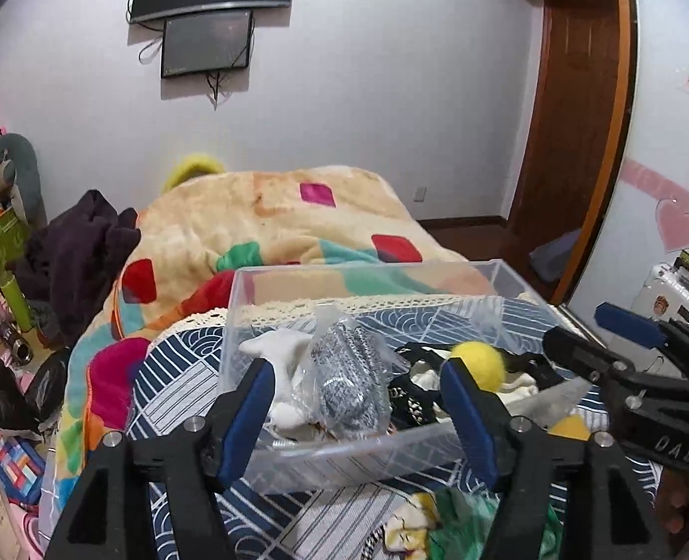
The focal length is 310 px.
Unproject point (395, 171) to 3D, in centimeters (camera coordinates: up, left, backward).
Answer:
(62.8, -28.8, -166.4)

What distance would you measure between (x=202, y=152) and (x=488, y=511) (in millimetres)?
1516

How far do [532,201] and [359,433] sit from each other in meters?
2.261

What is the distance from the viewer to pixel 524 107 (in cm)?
167.3

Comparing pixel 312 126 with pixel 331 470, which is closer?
pixel 331 470

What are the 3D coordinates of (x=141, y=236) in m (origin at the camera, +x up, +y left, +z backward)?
(0.097, 0.441, -0.553)

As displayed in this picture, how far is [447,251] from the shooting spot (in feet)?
1.976

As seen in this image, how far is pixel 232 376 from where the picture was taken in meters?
0.153

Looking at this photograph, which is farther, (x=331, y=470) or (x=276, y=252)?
(x=276, y=252)

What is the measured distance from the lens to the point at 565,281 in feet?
3.664

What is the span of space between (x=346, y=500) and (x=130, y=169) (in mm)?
1539

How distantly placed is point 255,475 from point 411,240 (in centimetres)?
56.4

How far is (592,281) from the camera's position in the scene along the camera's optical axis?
1015 mm

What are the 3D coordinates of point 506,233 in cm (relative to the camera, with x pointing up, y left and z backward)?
(36.8, -124.2, -209.9)

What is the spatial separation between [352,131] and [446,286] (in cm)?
138.2

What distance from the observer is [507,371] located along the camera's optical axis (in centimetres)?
20.3

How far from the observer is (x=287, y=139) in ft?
4.427

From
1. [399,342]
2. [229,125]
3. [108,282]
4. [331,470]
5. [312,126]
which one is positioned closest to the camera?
[331,470]

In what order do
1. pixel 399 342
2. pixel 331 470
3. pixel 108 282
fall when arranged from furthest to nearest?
pixel 108 282
pixel 399 342
pixel 331 470

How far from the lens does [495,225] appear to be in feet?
7.188

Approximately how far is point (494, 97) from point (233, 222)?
1.887 metres

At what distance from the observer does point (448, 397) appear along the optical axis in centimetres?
10.2

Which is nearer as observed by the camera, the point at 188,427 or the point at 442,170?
the point at 188,427
